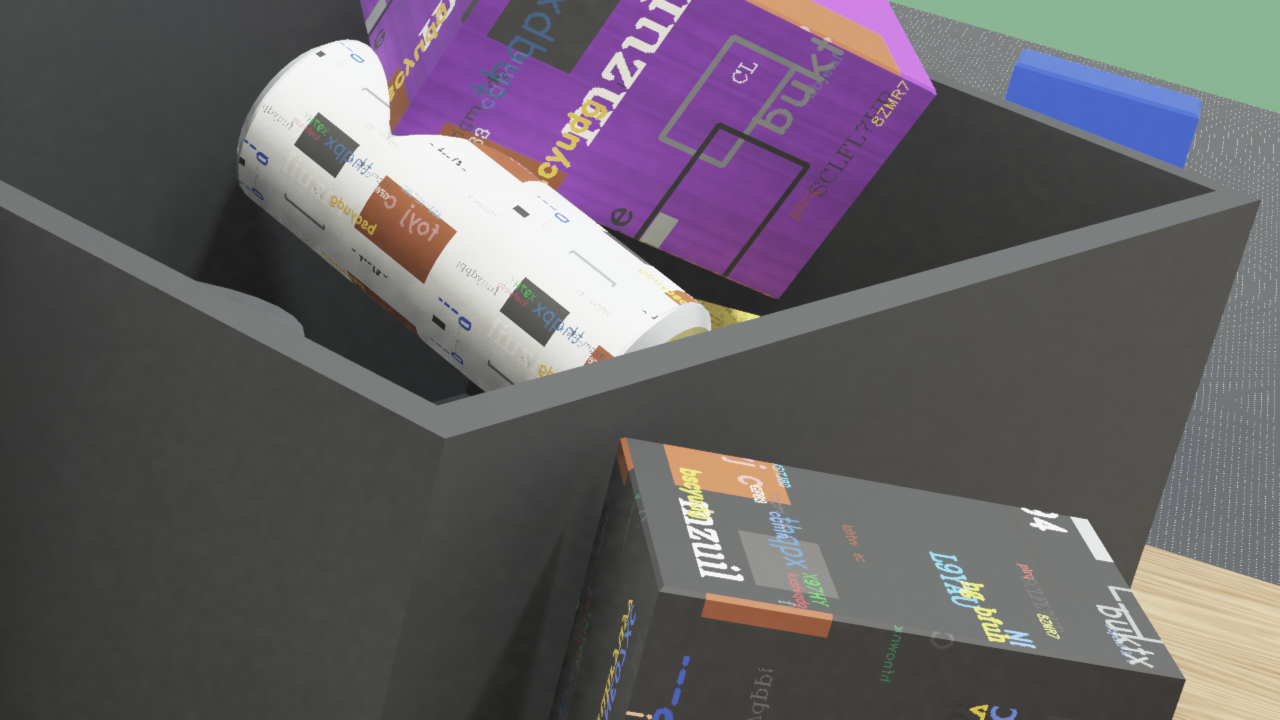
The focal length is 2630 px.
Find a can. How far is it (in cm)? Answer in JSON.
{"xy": [448, 230], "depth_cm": 67.8}
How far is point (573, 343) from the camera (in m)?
0.662
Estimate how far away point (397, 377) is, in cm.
89.4
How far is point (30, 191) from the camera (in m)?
0.715
